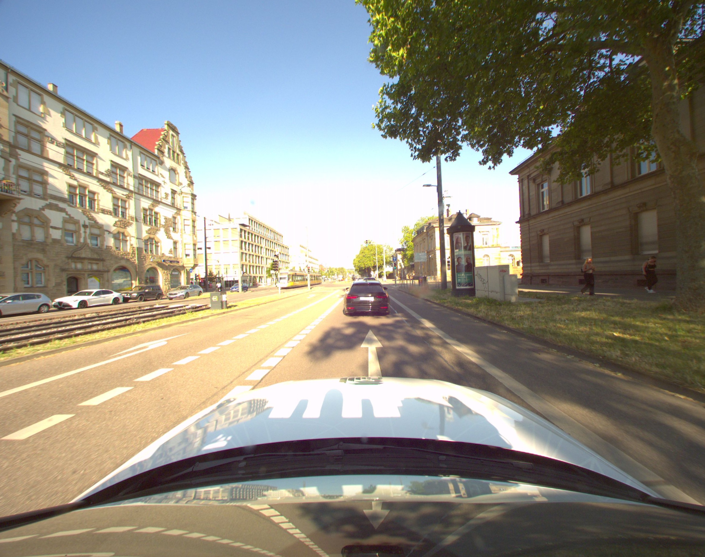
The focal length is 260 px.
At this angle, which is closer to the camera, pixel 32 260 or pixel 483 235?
pixel 32 260

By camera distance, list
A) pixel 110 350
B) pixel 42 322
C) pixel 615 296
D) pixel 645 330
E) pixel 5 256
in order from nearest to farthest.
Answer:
pixel 645 330 < pixel 110 350 < pixel 615 296 < pixel 42 322 < pixel 5 256

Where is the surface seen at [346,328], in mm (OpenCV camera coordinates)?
(-308, 1495, 7716)

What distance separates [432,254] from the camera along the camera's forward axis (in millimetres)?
52185

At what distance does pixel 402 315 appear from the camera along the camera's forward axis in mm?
10314

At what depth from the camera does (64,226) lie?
78.1ft

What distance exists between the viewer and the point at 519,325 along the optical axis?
689cm

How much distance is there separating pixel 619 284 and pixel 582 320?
1117cm

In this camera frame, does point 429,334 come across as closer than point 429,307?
Yes

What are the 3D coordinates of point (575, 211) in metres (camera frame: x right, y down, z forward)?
(13.96, -4.12, 16.87)

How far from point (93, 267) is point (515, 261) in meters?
65.8

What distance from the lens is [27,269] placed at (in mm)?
21031

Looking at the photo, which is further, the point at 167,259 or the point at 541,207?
the point at 167,259

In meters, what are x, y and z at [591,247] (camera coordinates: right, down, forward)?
(14.32, -1.76, 16.13)

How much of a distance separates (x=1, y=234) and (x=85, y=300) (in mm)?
6726

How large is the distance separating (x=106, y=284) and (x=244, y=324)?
94.5ft

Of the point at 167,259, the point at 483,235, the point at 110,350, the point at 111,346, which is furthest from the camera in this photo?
the point at 483,235

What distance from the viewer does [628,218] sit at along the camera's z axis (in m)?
13.6

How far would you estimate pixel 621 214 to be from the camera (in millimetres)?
13936

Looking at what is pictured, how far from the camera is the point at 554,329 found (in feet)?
20.2

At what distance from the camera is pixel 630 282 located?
533 inches

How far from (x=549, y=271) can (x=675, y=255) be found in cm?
1402

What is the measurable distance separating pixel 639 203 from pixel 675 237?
343 inches
